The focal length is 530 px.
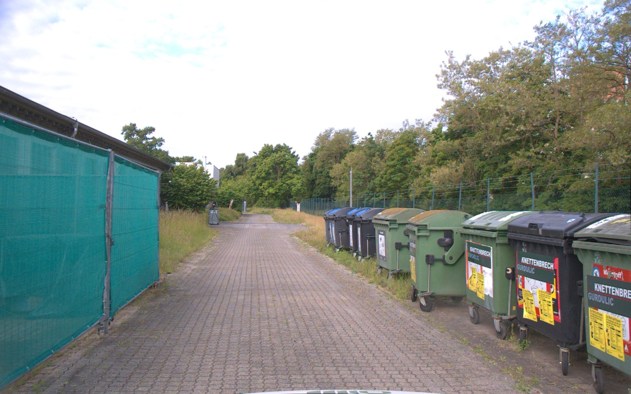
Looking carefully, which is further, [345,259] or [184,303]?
[345,259]

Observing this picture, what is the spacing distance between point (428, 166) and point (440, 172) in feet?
34.1

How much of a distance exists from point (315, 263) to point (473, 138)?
3208 centimetres

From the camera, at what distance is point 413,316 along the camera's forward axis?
7218 mm

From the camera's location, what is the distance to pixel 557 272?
5.03 metres

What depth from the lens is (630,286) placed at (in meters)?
3.94

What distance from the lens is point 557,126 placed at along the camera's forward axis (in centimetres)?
3868

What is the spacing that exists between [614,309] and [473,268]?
115 inches

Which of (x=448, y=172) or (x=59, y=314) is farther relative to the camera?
(x=448, y=172)

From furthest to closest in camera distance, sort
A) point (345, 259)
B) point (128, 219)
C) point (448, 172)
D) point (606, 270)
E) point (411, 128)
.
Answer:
point (411, 128) → point (448, 172) → point (345, 259) → point (128, 219) → point (606, 270)

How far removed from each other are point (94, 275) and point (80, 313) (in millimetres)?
481

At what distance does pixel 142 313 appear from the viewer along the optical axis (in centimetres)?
709

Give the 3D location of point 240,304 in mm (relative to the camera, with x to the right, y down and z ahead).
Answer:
(-1184, 1566, 7873)

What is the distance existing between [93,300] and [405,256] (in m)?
6.33

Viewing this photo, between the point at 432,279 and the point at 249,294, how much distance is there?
309 cm

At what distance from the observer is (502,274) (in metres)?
6.20

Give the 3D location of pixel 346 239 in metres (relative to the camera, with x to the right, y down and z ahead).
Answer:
(0.79, 1.36, 16.52)

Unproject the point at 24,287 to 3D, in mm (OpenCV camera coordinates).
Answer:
(-2197, 664, 3937)

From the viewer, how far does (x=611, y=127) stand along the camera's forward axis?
2515 cm

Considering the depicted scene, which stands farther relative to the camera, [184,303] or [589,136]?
[589,136]

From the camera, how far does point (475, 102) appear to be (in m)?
47.0

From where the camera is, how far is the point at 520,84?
121 ft

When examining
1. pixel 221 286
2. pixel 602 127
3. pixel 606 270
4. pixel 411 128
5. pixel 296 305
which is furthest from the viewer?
pixel 411 128
